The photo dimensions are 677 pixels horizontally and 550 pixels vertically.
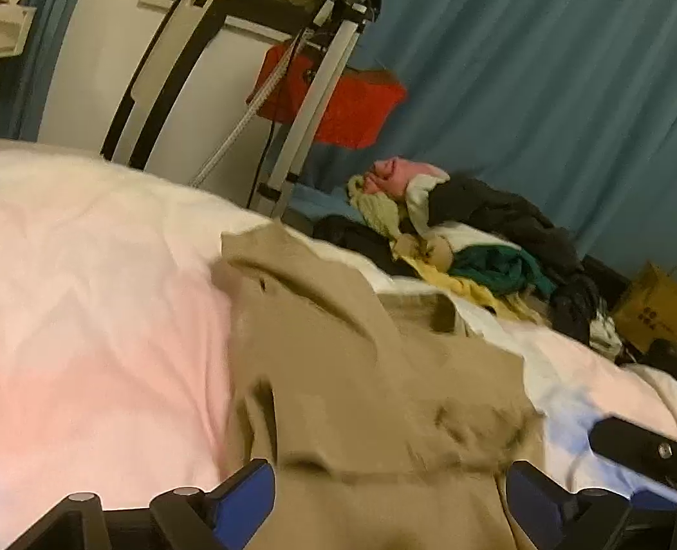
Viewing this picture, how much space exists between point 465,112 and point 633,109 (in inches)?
24.55

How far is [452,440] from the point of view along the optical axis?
0.271 metres

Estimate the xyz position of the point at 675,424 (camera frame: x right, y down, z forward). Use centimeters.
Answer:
(47.9, 19.7, 53.7)

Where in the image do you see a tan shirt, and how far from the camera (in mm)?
[362, 381], 283 mm

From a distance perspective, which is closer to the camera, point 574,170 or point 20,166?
point 20,166

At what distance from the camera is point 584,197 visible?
1.531 meters

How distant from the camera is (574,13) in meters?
1.281

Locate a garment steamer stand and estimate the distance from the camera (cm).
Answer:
(317, 85), 91.9 cm

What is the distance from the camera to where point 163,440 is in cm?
23.2

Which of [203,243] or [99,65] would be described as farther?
[99,65]

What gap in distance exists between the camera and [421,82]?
1.405 m

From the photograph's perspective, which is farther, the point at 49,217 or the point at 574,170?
the point at 574,170

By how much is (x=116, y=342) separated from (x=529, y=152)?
4.939 feet

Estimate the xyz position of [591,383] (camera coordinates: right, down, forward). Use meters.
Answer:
(0.321, 0.130, 0.539)

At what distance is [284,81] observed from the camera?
1.005 metres

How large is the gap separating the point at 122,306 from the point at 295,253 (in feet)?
0.462

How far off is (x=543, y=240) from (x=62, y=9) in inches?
66.26

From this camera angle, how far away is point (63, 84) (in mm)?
1410

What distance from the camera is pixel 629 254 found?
1623mm
